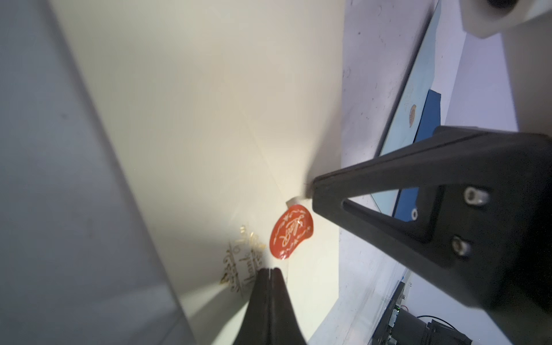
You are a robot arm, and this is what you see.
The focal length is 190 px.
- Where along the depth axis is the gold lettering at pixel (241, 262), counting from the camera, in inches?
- Approx. 3.4 in.
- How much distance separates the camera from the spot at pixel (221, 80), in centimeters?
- Approx. 6.2 cm.
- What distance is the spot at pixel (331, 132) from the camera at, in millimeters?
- Approx. 117 mm.
